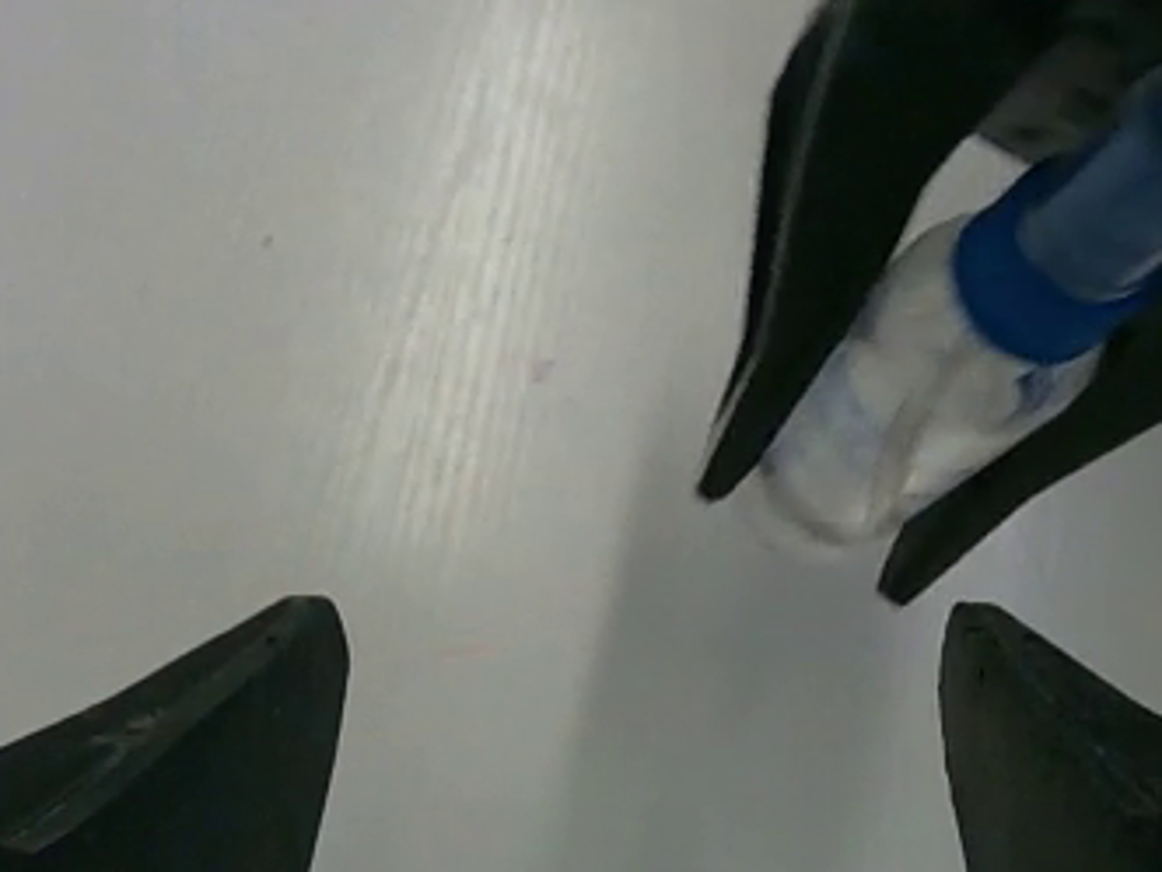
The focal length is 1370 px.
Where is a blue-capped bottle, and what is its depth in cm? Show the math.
Location: (978, 341)
Endpoints: (951, 222), (1076, 395)
Size in the image = √((1076 − 951)² + (395 − 222)²) = 213 px
Physical size ≈ 2.8 cm
Distance = focal length × physical size ÷ size in the image = 1370 × 2.8 ÷ 213 = 18.0 cm
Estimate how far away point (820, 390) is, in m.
0.216
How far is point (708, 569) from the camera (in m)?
0.435
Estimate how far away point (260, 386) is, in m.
0.418
